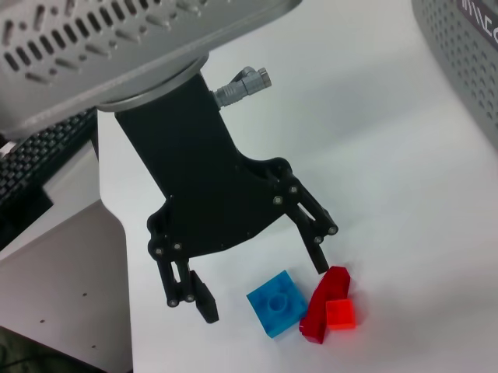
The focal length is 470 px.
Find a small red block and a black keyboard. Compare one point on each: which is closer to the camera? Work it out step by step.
Small red block: at (339, 310), depth: about 28.8 cm
Black keyboard: at (32, 162), depth: about 81.9 cm
Depths: 28.8 < 81.9
Closer to the camera: small red block
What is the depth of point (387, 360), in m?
0.27
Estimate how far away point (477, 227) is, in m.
0.29
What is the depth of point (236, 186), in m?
0.22
